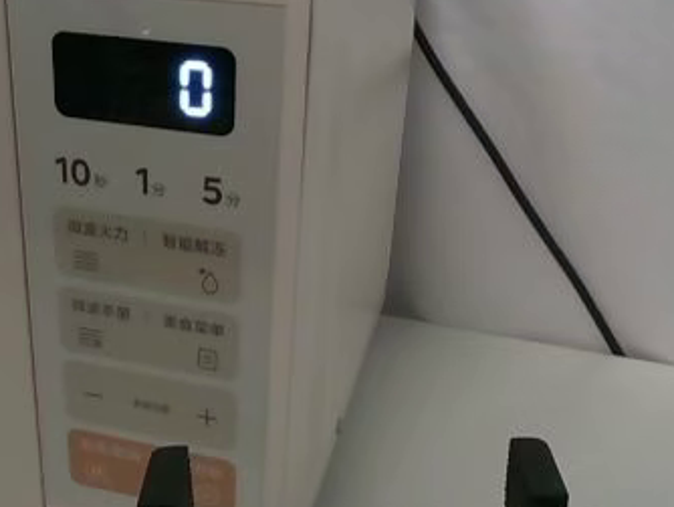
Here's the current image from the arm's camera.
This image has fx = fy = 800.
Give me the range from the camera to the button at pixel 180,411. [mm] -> 251 mm
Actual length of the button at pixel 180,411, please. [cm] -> 5.8 cm
